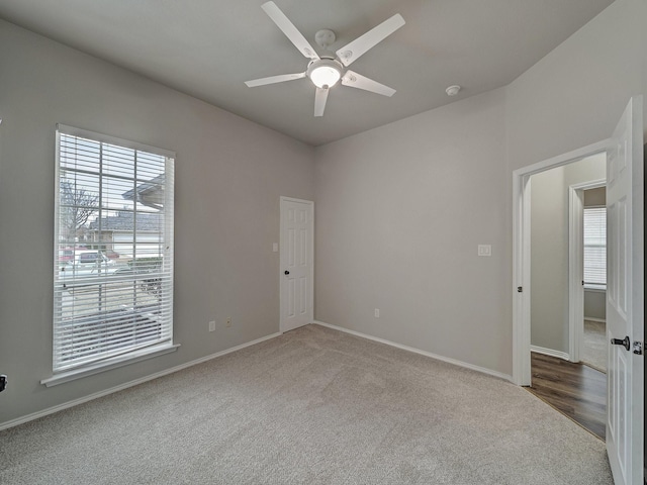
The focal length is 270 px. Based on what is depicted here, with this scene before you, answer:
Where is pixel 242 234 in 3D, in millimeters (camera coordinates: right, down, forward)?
(-1077, -100, 3588)

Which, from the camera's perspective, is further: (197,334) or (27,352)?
(197,334)

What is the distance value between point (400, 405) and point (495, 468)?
0.75 meters

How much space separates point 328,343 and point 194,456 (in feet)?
7.09

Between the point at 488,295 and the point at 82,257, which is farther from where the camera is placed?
the point at 488,295

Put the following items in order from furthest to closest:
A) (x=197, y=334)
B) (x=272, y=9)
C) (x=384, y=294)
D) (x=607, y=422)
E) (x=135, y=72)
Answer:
(x=384, y=294) → (x=197, y=334) → (x=135, y=72) → (x=607, y=422) → (x=272, y=9)

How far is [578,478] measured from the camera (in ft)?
5.26

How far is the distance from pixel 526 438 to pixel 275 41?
3.50 meters

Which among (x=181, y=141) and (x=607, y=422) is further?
(x=181, y=141)

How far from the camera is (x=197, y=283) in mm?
3115

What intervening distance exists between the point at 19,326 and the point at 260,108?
3000 mm

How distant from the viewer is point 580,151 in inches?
79.3

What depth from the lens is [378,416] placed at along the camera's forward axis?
217 cm

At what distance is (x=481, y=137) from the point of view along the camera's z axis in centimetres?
294

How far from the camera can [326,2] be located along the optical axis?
1.80m

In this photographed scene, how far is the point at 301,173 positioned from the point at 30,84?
3022 millimetres

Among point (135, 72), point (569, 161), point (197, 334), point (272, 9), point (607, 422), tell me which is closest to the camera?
point (272, 9)

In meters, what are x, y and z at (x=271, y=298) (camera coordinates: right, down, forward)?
(-0.76, 0.82, 3.97)

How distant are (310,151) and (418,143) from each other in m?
1.85

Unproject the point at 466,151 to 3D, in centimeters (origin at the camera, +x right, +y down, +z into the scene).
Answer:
(161, -103, 304)

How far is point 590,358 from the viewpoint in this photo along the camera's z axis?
3.23 meters

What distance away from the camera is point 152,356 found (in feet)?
8.98

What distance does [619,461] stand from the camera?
1.46 m
